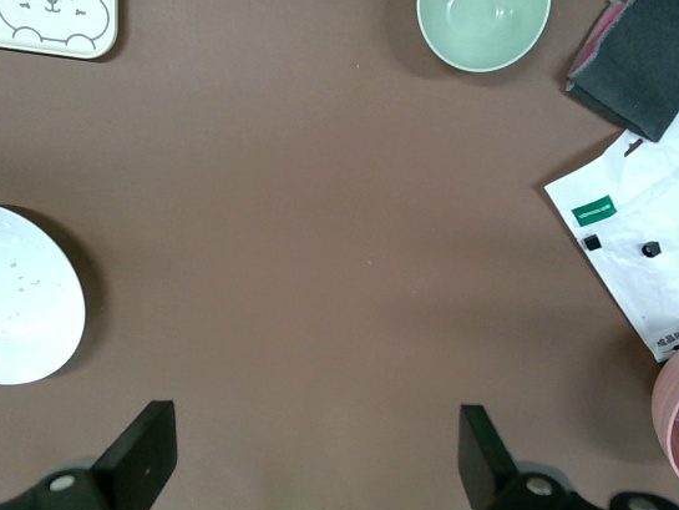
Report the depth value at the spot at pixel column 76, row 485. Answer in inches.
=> 4.2in
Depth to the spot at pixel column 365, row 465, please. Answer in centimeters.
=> 63.2cm
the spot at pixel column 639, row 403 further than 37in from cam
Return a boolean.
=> false
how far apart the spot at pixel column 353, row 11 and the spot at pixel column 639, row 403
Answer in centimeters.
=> 56.6cm
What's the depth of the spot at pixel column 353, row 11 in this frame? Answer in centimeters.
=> 47.8cm
